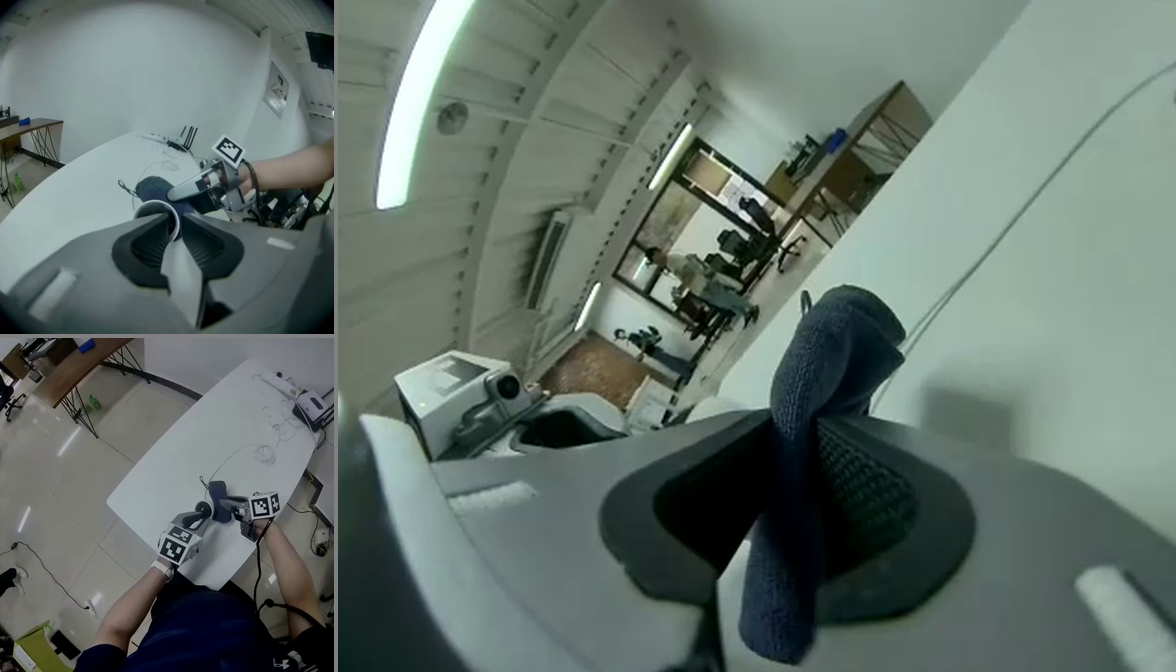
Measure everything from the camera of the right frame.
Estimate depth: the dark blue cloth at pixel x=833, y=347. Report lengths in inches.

4.1 in

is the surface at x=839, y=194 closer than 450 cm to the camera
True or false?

true

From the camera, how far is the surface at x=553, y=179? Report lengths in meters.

2.356 m

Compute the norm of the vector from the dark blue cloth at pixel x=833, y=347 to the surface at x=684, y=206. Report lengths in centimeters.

463.9 cm

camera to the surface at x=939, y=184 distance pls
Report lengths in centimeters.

22.2 cm

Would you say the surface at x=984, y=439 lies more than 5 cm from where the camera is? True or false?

true

